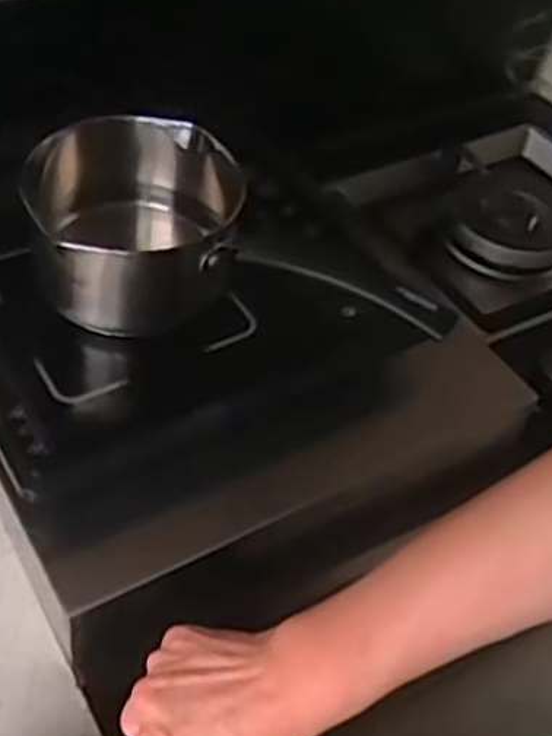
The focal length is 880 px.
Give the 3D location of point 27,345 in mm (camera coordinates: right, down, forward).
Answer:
(-188, -17, 648)

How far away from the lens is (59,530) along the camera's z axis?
0.61 metres

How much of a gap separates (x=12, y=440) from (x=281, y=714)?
0.26 metres

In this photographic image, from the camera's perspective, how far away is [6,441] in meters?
0.60

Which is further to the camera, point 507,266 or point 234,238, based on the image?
point 507,266

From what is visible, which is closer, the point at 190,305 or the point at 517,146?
the point at 190,305

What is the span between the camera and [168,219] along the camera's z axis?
0.75m

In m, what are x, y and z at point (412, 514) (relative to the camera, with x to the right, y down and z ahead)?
(0.113, 0.124, 0.775)

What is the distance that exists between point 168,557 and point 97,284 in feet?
0.71

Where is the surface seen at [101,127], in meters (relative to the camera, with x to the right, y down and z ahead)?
(-0.139, -0.191, 0.687)

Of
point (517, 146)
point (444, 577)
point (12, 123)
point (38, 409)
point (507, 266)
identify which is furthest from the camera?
point (517, 146)

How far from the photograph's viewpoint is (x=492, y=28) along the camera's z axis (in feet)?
4.12

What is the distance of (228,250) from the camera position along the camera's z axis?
0.63 meters

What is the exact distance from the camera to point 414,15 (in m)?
1.17

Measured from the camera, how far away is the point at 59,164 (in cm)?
65.3

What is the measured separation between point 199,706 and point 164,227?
41.7 centimetres

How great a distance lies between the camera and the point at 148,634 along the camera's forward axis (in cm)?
67.6

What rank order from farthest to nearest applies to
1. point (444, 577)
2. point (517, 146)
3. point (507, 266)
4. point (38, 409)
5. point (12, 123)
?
point (517, 146), point (507, 266), point (12, 123), point (38, 409), point (444, 577)

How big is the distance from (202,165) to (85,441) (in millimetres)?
265

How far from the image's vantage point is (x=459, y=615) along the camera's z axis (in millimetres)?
455

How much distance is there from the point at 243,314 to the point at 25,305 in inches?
6.72

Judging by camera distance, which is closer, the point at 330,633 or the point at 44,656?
the point at 330,633

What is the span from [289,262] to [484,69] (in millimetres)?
843
